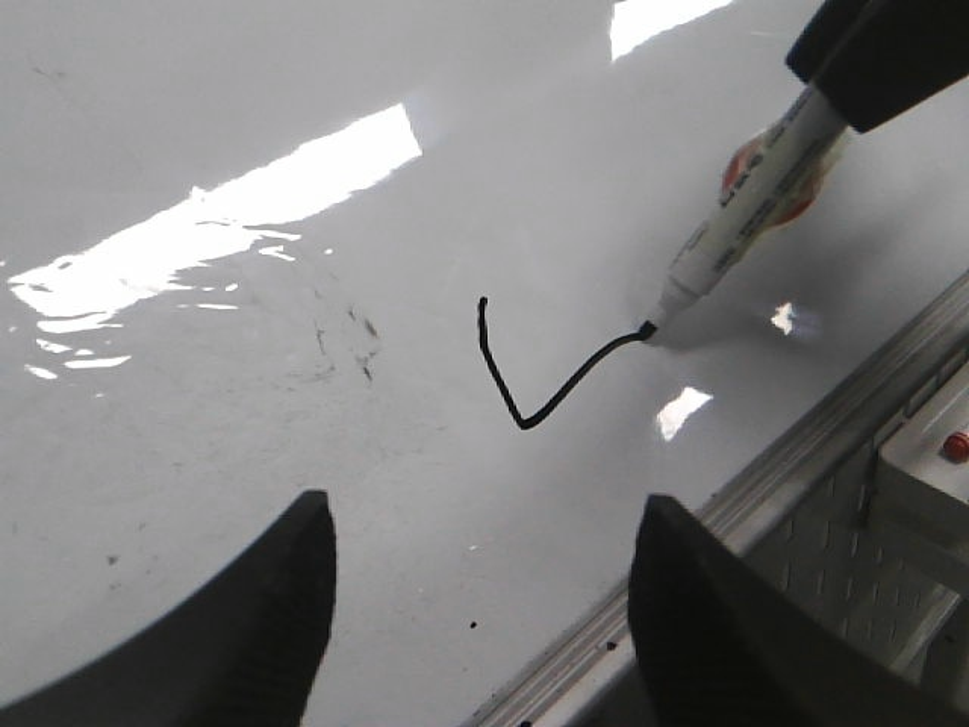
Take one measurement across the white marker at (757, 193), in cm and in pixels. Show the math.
True size ≈ 7.1 cm
Opposite edges: (666, 281), (839, 115)
Size in pixels = √((839 - 666)² + (281 - 115)²) = 240 px
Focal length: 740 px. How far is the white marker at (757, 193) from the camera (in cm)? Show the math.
Depth = focal length × true size / size in pixels = 740 × 7.1 / 240 = 21.9 cm
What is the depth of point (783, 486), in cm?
24.9
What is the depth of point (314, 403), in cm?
21.1
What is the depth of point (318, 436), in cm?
20.8
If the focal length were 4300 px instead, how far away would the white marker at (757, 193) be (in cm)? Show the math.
Depth = focal length × true size / size in pixels = 4300 × 7.1 / 240 = 127.2 cm
